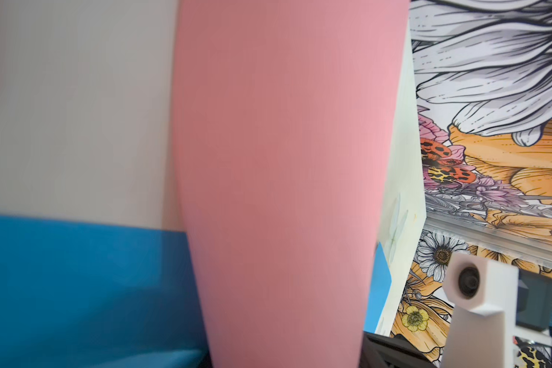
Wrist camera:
the printed butterfly at pixel (443, 159) offset left or right (inches) = 9.0 to the right
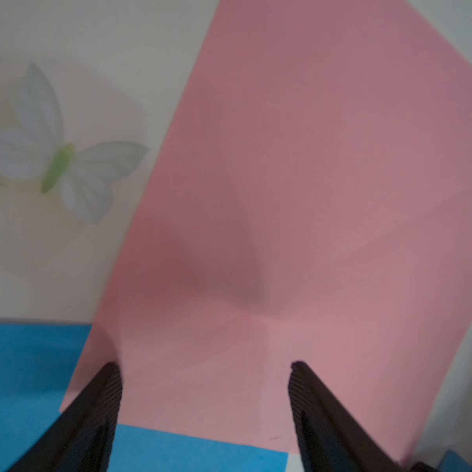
the printed butterfly at pixel (29, 153) offset left or right (inches) = 2.2 to the left
